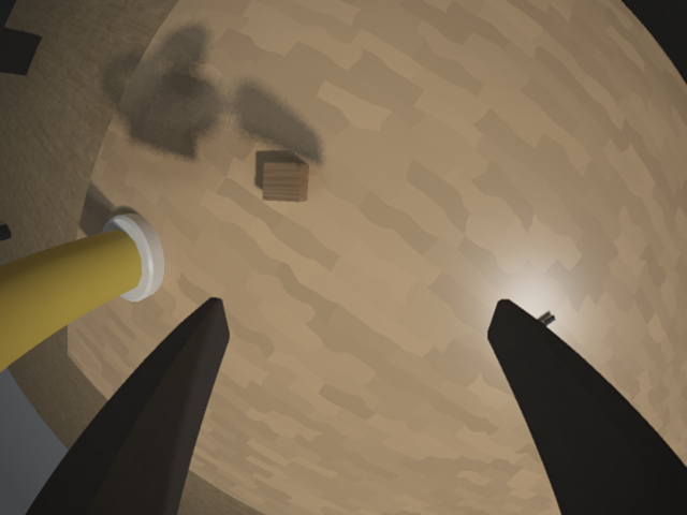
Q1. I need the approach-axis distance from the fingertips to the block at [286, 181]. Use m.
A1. About 0.126m.

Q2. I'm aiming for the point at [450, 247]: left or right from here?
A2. Right.

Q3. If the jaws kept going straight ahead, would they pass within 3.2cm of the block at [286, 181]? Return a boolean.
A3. False

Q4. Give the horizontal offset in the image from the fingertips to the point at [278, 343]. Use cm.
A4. 6.2cm to the left.

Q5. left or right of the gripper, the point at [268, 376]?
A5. Left.

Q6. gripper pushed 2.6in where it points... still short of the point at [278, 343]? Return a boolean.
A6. True

